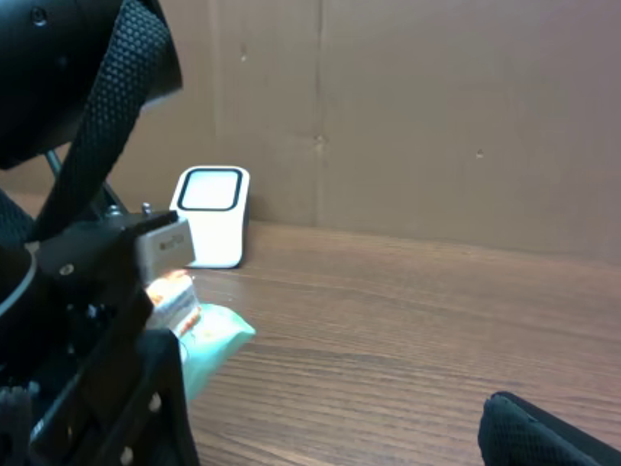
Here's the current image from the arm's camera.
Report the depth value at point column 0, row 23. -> 9.8 centimeters
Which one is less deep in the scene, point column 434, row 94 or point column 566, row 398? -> point column 566, row 398
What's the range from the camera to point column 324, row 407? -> 34.8 centimeters
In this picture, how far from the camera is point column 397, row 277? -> 53.6 centimeters
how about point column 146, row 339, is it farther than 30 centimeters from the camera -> no
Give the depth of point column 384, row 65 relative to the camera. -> 55.9 centimeters
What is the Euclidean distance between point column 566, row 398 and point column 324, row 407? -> 18.2 centimeters
